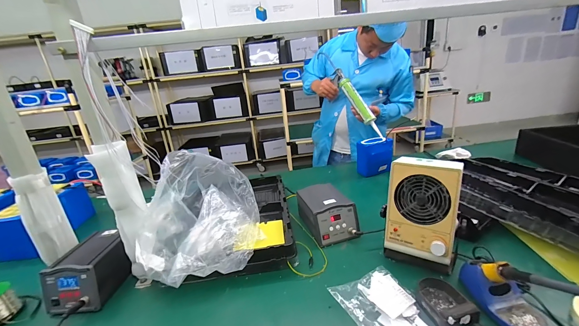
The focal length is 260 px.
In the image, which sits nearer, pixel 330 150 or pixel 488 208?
pixel 488 208

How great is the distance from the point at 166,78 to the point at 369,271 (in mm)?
2619

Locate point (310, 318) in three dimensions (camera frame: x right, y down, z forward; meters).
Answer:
(0.043, 0.309, 0.527)

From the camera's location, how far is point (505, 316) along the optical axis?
480mm

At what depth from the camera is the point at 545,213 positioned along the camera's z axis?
614 millimetres

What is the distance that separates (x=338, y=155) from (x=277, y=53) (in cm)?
156.5

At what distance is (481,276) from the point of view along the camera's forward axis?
0.516 metres

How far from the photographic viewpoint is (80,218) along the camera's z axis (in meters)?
0.995

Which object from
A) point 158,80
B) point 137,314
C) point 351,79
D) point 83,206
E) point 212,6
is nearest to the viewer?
point 212,6

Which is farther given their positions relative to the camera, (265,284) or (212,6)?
(265,284)

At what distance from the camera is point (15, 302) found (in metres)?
0.621

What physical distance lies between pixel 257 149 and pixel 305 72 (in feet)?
5.117

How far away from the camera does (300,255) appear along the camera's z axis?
695 mm

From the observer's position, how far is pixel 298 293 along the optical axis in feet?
1.925

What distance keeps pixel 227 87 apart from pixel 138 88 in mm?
824

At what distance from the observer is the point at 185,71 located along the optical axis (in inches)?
99.87

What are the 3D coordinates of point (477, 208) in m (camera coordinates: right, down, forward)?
(0.510, 0.125, 0.718)

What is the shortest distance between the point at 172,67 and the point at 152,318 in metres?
2.423

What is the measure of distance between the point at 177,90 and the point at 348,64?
2.043 meters

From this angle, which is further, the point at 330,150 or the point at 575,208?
the point at 330,150

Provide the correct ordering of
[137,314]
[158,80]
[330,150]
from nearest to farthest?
[137,314] → [330,150] → [158,80]

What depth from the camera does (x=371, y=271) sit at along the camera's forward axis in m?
0.601

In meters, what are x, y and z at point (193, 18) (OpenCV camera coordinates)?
(-0.184, -0.278, 0.510)
